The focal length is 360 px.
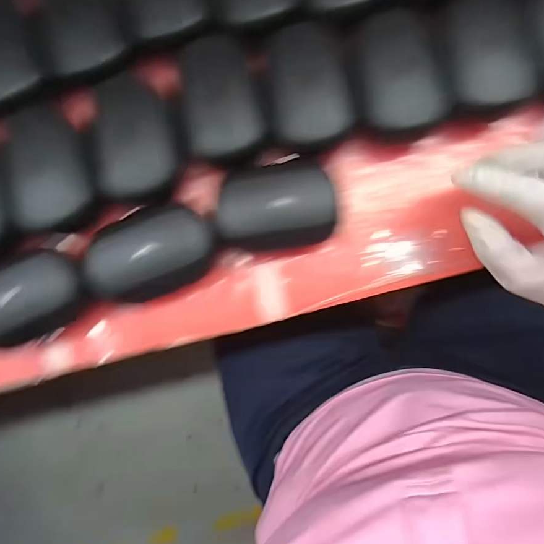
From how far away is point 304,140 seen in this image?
24.6cm

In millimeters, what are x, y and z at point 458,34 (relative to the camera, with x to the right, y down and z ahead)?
(124, -157, 237)

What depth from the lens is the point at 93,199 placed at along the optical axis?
0.240 meters

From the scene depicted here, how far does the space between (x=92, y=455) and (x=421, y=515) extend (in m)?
1.004

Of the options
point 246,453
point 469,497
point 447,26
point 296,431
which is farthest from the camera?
point 246,453

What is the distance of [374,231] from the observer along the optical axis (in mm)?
260

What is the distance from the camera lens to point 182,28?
243 millimetres

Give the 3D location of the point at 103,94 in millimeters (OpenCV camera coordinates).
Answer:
(-114, -120, 243)

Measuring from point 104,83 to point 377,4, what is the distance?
0.193 m

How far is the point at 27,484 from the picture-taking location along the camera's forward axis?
1.065 metres

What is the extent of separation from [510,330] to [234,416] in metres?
0.342

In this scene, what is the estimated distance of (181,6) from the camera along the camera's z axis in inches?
9.53

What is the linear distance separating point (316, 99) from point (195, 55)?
0.285 feet

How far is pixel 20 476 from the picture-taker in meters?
1.052

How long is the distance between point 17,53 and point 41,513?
132.2 centimetres

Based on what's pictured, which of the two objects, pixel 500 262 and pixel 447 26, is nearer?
pixel 500 262

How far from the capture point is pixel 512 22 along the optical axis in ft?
0.776

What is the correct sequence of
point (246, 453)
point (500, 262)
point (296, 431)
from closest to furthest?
point (500, 262) < point (296, 431) < point (246, 453)

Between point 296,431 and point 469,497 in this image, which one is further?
point 296,431

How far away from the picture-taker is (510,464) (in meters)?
0.202

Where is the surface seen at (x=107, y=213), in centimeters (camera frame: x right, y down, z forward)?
(-11.1, -4.0, 24.2)

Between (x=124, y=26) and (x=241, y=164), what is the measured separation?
12.2cm

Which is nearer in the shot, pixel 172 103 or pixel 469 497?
pixel 469 497
